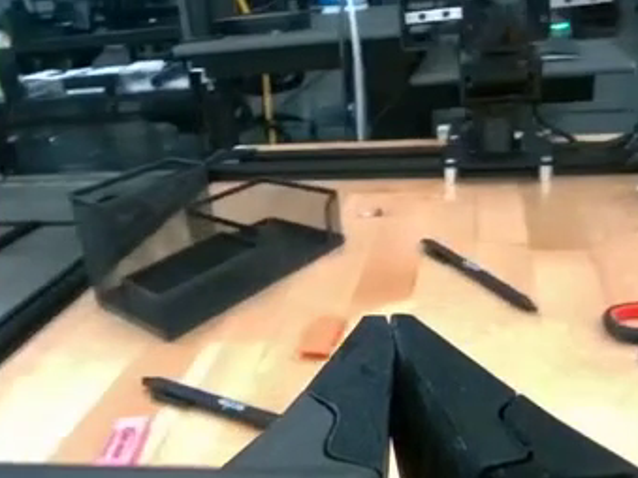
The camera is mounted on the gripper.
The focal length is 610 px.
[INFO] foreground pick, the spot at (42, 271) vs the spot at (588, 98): The spot at (588, 98)
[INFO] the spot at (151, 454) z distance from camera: 0.340 m
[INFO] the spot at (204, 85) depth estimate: 1.183 m
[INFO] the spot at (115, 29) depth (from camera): 3.464 m
